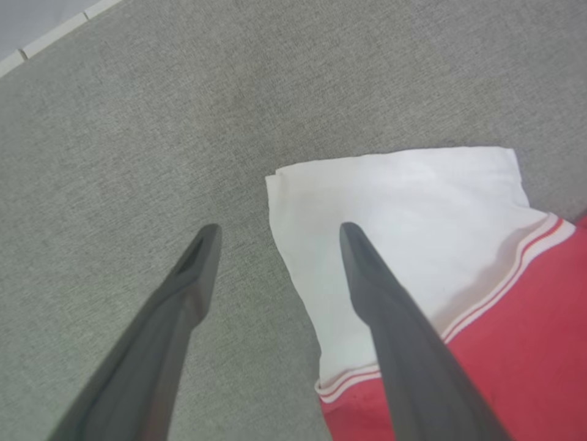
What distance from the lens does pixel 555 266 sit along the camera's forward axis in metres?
0.17

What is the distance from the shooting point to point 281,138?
15.8 centimetres

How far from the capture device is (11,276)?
16.0cm

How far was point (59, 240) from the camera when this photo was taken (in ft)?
0.52

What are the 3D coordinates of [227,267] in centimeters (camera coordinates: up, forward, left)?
(-2.5, 16.2, 3.6)

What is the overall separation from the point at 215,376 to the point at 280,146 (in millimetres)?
131

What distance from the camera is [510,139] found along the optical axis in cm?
16.2

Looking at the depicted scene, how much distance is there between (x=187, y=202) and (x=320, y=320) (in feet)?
0.32

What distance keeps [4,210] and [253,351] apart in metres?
0.16

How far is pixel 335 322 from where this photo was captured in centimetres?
16.6

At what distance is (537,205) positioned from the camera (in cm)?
16.6

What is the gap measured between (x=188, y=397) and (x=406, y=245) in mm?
147

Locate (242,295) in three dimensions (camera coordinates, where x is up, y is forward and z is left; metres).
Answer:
(-0.040, 0.163, 0.028)

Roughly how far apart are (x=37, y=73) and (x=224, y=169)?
0.392ft

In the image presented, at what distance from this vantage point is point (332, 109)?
0.16 metres

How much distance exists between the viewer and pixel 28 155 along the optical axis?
0.16m

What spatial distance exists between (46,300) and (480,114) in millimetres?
259

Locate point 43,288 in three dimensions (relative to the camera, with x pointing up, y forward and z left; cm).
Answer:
(-3.7, 16.1, 13.7)
